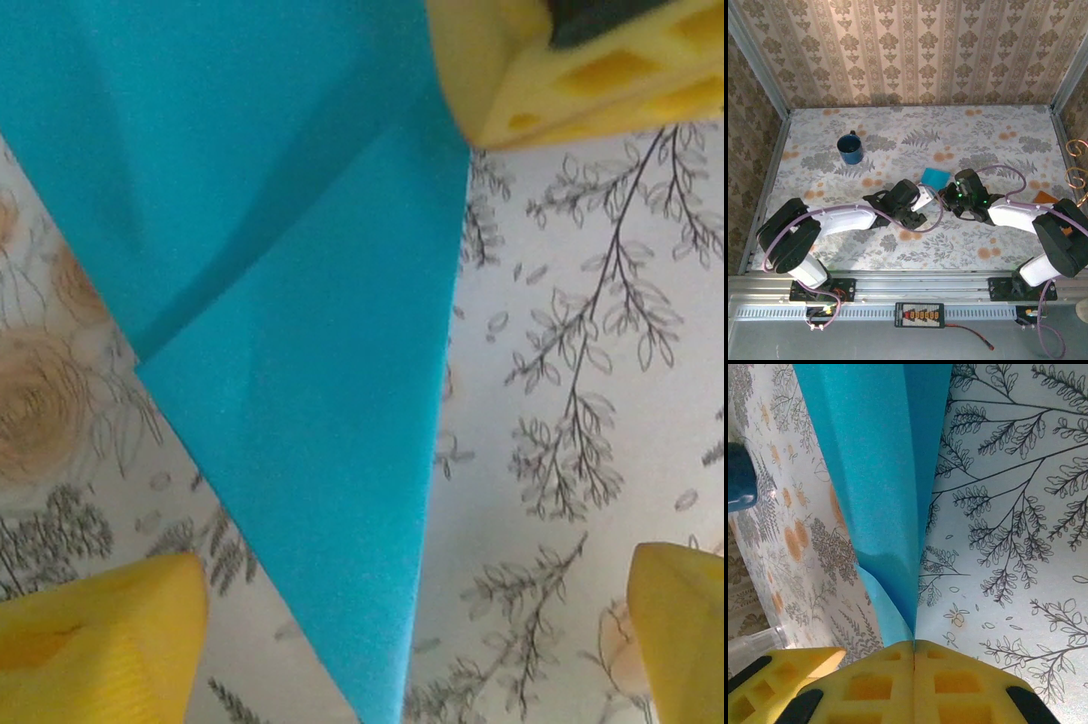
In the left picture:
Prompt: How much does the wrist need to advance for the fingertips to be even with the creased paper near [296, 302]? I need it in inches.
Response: 2.2

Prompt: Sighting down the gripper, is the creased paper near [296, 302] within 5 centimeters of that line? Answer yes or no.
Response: yes

